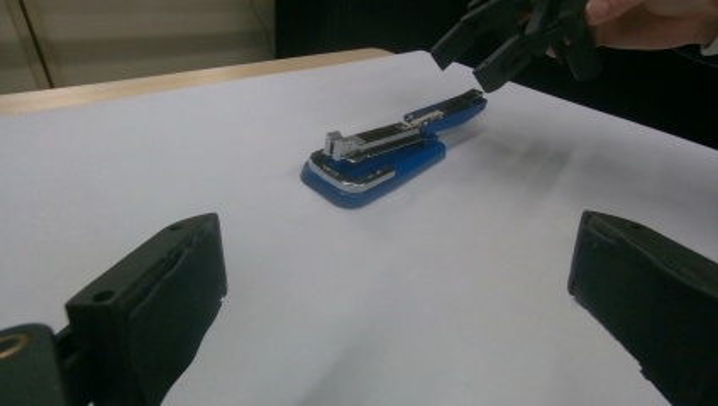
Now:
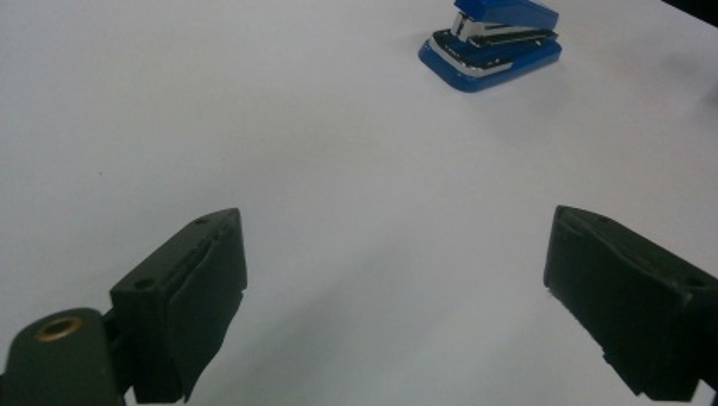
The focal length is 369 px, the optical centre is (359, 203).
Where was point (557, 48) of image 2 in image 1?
[442, 146]
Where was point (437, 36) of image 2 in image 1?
[315, 156]
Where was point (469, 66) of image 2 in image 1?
[350, 183]
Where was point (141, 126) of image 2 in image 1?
out of view
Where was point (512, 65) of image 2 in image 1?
[395, 173]
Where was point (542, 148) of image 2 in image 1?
[439, 256]
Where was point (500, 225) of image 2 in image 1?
[398, 370]
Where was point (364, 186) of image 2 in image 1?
[229, 357]
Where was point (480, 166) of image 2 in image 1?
[371, 295]
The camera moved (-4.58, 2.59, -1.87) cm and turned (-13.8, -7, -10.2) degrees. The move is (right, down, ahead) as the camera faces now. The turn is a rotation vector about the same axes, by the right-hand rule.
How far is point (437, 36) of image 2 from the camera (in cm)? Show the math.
Match in image 1: (315, 156)
Lens distortion: small
With the camera's turn undone = (315, 156) rotated by (13.8, 7, 10.2) degrees = (377, 58)
Disparity in x = 377 - 437 = -60 px
Pixels from centre = 377 - 359 = 18 px
Depth = (focal length × move right - pixels from centre × move ahead) / disparity = (369 × (-4.58) - 18 × (-1.87)) / (-60) = (-1690.02 - (-33.66)) / (-60) = -1656.36 / (-60) = 27.6 cm
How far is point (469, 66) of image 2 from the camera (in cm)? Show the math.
Match in image 1: (350, 183)
Lens distortion: small
With the camera's turn undone = (350, 183) rotated by (13.8, 7, 10.2) degrees = (408, 94)
Disparity in x = 408 - 469 = -61 px
Pixels from centre = 408 - 359 = 49 px
Depth = (focal length × move right - pixels from centre × move ahead) / disparity = (369 × (-4.58) - 49 × (-1.87)) / (-61) = (-1690.02 - (-91.63)) / (-61) = -1598.39 / (-61) = 26.2 cm
